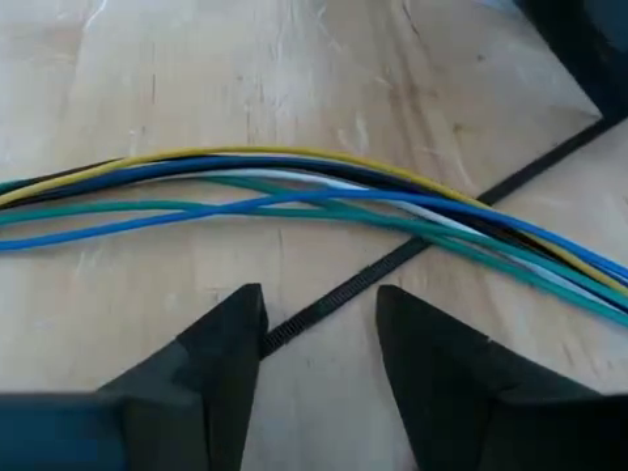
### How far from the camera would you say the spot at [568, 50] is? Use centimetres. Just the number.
13.0

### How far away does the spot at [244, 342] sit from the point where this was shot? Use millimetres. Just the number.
77

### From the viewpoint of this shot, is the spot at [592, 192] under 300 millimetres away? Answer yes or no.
Yes.

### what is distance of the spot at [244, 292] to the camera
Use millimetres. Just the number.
97

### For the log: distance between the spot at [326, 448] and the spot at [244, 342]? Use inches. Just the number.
1.4

